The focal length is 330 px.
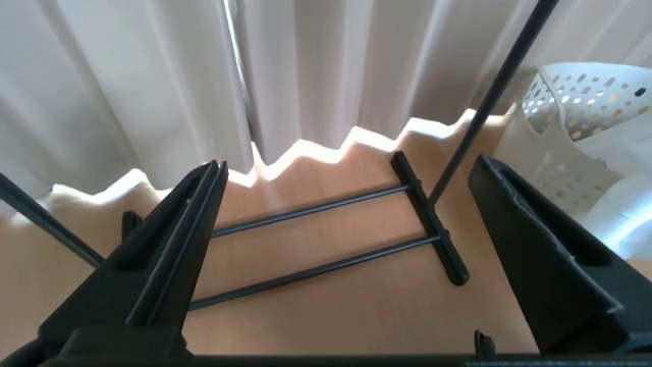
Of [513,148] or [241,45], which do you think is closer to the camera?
[241,45]

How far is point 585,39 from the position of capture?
36.64 inches

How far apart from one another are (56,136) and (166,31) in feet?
1.131

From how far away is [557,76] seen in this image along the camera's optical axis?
0.815 meters

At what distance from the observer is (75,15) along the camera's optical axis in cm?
50.5

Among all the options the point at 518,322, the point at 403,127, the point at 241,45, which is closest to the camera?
the point at 241,45

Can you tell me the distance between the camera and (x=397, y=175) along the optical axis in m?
0.980

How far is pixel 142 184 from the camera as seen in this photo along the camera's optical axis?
3.003 ft

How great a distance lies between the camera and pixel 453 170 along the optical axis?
0.731 meters

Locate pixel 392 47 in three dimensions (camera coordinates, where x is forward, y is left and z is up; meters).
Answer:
(0.782, -0.162, 0.319)

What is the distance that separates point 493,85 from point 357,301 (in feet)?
1.731

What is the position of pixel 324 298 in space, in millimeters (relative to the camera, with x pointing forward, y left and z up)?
(767, -2, -266)

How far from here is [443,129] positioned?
3.595 feet

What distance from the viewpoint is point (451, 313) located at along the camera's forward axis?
29.74 inches

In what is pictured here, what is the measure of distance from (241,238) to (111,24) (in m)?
0.523

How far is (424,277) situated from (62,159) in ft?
2.889

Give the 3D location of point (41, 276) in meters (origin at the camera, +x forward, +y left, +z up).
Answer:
(0.770, 0.662, -0.221)

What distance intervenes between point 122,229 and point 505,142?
97.9 centimetres

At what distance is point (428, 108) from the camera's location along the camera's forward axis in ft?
3.386

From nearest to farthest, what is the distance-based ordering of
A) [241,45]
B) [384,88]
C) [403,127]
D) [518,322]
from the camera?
[241,45], [518,322], [384,88], [403,127]

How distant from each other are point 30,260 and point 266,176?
1.986 feet

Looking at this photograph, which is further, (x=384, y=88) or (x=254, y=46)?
(x=384, y=88)

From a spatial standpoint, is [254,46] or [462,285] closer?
[254,46]
